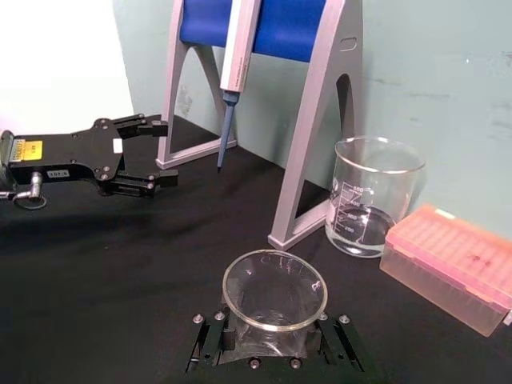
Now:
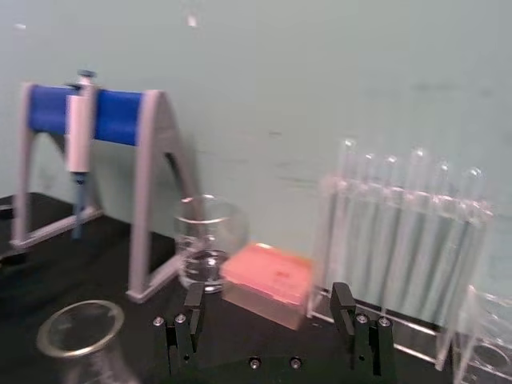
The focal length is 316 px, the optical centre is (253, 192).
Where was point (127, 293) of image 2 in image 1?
[269, 237]
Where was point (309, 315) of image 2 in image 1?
[506, 321]
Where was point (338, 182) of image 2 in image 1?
out of view
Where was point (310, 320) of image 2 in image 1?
[508, 329]
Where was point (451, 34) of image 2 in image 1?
out of view
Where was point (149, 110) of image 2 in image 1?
[335, 11]
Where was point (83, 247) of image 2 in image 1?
[220, 177]
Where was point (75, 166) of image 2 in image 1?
[231, 84]
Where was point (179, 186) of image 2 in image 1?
[342, 121]
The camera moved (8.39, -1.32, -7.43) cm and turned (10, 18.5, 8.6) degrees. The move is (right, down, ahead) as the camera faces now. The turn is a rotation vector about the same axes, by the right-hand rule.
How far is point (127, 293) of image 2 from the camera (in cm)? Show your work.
Match in image 1: (269, 237)
Lens distortion: small
Corrected for the turn = (269, 237) rotated by (-10, -18.5, -8.6) degrees = (175, 303)
Shift in x = 175 − 127 = 48 px
Pixels from centre = 175 − 253 = -78 px
Depth = (focal length × move right − pixels from centre × move ahead) / shift = (316 × 8.39 − (-78) × (-7.43)) / 48 = (2651.24 − 579.54) / 48 = 2071.7 / 48 = 43.2 cm
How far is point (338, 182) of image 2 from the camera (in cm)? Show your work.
Match in image 1: out of view, so can't triangulate
Depth by eye ≈ 35.2 cm
